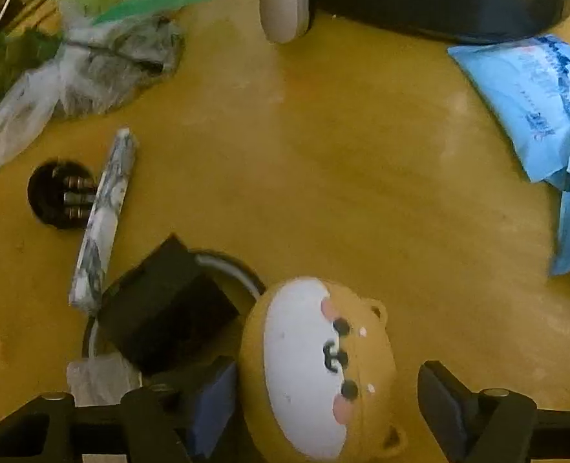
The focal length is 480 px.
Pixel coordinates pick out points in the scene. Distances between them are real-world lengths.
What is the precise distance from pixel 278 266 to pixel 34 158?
0.202 m

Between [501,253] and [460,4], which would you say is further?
[460,4]

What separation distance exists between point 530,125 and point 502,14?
94 millimetres

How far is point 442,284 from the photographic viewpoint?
19.9cm

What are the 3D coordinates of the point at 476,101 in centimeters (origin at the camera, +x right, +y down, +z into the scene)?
(11.0, -7.7, 25.9)

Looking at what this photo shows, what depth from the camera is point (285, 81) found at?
296mm

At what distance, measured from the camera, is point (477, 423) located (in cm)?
8.8

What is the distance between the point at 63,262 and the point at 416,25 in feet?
0.857

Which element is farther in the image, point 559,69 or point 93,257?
point 559,69

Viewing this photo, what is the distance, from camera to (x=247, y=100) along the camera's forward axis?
0.291 m

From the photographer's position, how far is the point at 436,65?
0.283 m

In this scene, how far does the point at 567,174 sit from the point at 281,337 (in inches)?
6.31

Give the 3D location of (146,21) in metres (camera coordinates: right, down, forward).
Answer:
(-0.109, -0.161, 0.338)

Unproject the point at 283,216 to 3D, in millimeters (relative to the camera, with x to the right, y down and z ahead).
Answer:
(-1, -7, 235)

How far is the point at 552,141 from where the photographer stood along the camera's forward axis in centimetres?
20.9

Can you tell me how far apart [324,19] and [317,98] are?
0.094 metres

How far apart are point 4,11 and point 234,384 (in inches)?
22.15

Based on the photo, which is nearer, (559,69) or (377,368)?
(377,368)

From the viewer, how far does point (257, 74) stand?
0.306 metres

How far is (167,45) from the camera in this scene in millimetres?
333

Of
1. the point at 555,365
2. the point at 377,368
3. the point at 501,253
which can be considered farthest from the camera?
the point at 501,253

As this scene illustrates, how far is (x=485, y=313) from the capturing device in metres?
0.187

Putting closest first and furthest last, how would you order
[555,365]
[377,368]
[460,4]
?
[377,368]
[555,365]
[460,4]
